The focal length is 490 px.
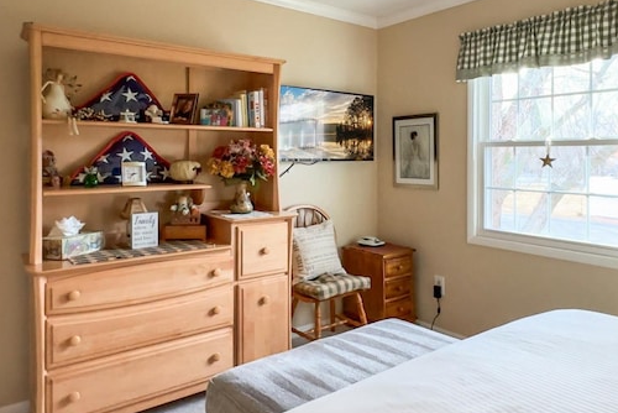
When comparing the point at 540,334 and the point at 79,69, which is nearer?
the point at 540,334

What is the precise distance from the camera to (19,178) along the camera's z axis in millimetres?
2635

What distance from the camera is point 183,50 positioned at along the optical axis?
274cm

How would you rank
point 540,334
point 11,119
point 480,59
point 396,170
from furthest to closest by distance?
point 396,170, point 480,59, point 11,119, point 540,334

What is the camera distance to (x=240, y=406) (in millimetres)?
1705

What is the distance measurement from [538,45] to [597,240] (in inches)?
47.8

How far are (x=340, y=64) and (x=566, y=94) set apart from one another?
1.68 m

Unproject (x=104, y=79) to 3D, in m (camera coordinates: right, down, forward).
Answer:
(-1.15, -0.71, 2.83)

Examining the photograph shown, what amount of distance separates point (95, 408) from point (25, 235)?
0.97 meters

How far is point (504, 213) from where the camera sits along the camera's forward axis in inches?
129

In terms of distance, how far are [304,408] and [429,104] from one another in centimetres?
285

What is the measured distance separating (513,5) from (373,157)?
1549 mm

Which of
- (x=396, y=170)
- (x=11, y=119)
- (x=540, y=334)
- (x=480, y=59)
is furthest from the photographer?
(x=396, y=170)

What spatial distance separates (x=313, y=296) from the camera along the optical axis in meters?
3.26

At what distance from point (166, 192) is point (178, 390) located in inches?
45.3

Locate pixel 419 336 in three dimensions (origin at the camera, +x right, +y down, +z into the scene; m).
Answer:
(0.48, 0.56, 2.10)

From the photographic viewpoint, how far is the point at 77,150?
2.78 metres

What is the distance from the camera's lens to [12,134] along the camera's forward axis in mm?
2610

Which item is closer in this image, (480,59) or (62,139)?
(62,139)

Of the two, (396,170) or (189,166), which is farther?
(396,170)

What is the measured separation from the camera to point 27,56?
2593mm

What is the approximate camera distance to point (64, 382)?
2341 mm

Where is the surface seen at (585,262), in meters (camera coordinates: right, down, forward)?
(1.61, 0.33, 2.79)
